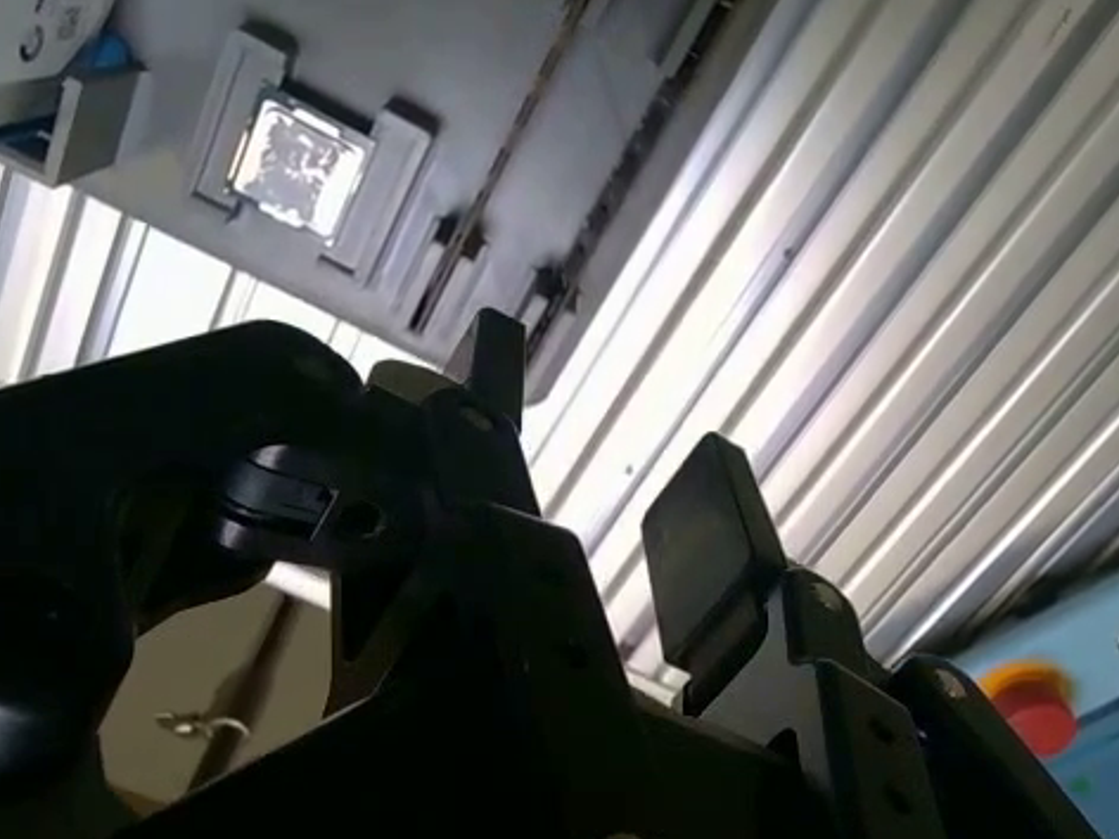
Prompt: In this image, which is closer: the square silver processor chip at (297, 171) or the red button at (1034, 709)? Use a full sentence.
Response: Looking at the square silver processor chip at (297, 171) and the red button at (1034, 709), the camera sits closer to the square silver processor chip.

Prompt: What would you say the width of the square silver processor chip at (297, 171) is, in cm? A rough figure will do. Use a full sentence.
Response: The breadth of the square silver processor chip at (297, 171) is about 4 cm.

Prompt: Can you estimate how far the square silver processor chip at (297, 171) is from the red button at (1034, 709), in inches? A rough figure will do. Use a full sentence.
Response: A straight line from the red button at (1034, 709) to the square silver processor chip at (297, 171) would be 13 in long.

